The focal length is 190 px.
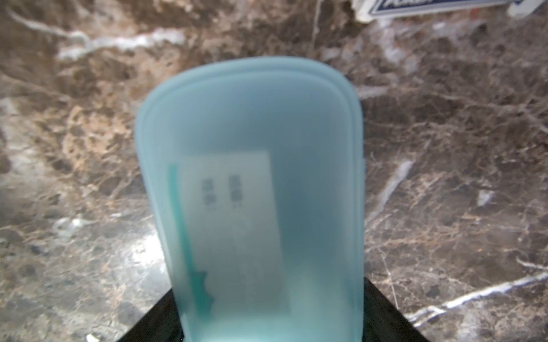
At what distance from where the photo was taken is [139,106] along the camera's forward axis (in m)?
0.079

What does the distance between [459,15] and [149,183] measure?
141mm

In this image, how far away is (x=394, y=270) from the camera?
0.105 meters

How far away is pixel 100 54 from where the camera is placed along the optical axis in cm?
7.4

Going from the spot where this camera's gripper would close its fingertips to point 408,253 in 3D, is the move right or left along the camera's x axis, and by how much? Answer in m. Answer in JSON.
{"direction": "right", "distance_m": 0.073}

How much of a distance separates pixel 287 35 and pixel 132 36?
0.193 ft

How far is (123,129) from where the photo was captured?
81 millimetres

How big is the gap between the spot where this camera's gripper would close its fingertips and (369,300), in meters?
0.043

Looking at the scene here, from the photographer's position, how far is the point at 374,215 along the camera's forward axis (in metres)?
0.096

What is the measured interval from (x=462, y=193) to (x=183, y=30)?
0.467ft

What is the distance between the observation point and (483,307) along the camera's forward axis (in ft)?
0.378

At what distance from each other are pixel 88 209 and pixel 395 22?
152 mm

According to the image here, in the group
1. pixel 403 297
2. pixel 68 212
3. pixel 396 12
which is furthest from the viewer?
pixel 403 297

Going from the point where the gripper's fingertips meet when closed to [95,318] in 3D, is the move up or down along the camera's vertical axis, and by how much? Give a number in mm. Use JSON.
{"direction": "down", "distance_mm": 24}

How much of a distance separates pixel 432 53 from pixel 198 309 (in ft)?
0.431

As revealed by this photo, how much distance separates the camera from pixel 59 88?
76mm

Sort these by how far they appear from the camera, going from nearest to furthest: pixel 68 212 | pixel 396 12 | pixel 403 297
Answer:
pixel 396 12 < pixel 68 212 < pixel 403 297

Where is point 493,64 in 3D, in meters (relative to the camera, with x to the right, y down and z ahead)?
(0.092, -0.043, 0.079)

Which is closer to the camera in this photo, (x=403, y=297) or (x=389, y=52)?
(x=389, y=52)

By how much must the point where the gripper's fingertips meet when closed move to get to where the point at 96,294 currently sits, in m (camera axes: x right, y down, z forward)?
(-0.095, 0.009, 0.008)

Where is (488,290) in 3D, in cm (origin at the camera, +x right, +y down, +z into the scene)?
(12.7, 6.2, 11.2)

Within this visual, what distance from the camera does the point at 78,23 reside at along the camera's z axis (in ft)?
0.232

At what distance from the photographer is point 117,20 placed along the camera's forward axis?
0.071 meters

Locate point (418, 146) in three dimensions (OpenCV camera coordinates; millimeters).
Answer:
(67, -13, 87)

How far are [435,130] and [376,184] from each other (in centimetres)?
3.3

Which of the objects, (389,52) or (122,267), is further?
(122,267)
